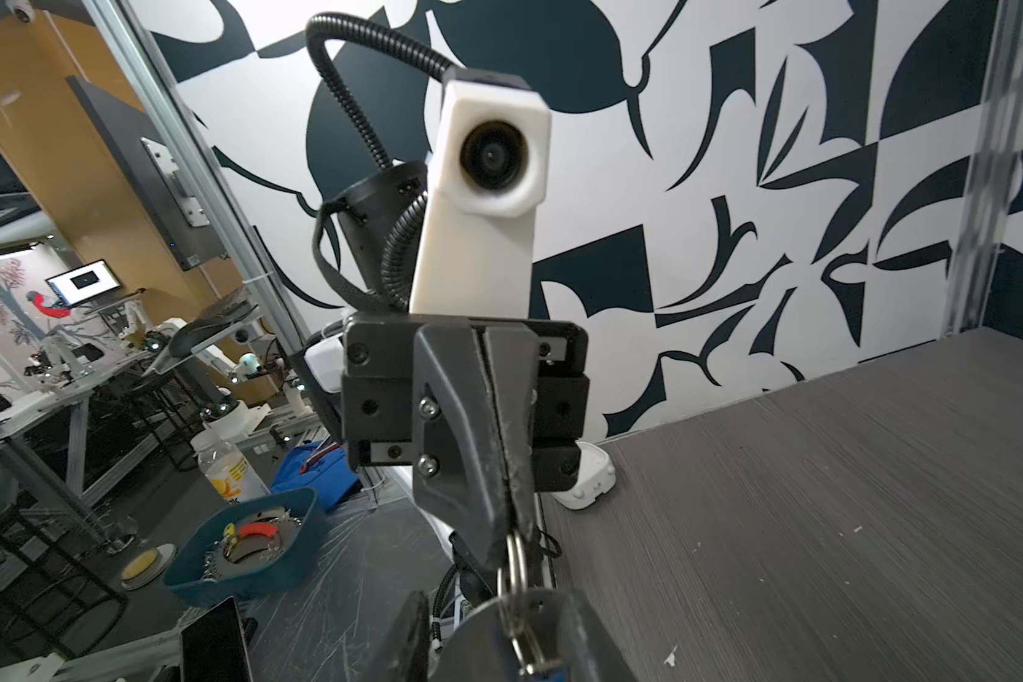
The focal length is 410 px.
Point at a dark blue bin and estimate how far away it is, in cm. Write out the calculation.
Location: (288, 570)
Opposite edges: (169, 567), (324, 532)
Apparent size = √((324 - 169)² + (567 - 532)²) = 159 px
Physical size ≈ 24.9 cm
Distance = focal length · physical size / apparent size = 410 · 24.9 / 159 = 64.2 cm
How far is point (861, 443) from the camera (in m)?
0.529
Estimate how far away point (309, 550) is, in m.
0.653
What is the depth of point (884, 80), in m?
0.541
